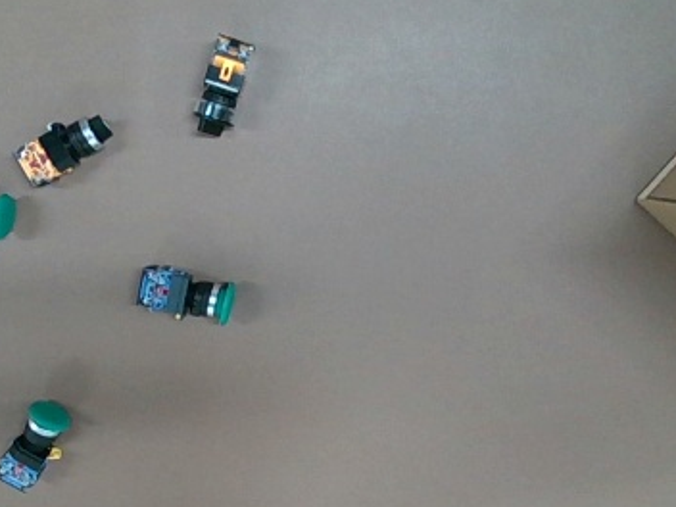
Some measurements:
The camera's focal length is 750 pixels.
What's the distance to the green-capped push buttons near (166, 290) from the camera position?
About 608 millimetres.
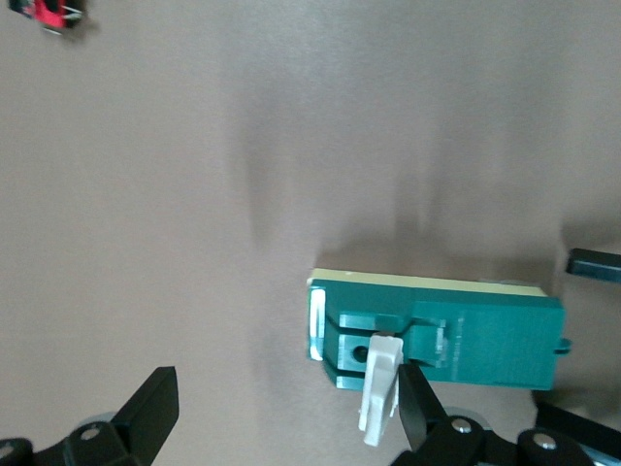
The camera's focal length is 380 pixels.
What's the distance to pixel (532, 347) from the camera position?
About 167 millimetres.
